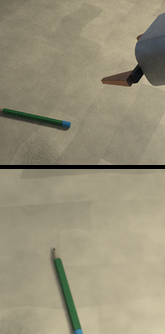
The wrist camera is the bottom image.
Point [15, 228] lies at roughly 0.376 meters from the camera.
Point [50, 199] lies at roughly 0.400 meters from the camera.
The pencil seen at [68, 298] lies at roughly 0.303 meters from the camera.
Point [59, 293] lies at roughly 0.318 meters from the camera.
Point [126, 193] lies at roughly 0.397 meters from the camera.
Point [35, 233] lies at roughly 0.369 meters from the camera.
